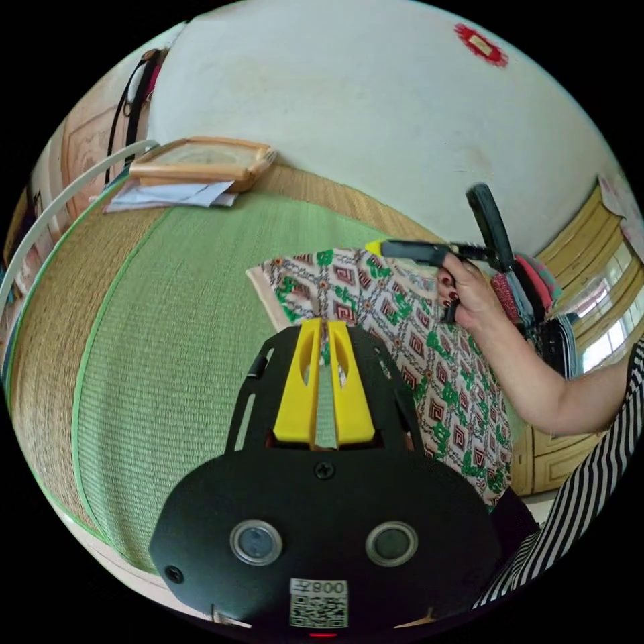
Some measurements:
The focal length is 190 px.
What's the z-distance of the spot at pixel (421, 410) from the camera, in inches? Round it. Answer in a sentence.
The spot at pixel (421, 410) lies at roughly 11 in from the camera.

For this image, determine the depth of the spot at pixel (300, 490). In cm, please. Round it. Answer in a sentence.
The distance from the camera to the spot at pixel (300, 490) is 4 cm.

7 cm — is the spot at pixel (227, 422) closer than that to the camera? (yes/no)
No.

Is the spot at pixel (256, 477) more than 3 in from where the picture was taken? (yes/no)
No.

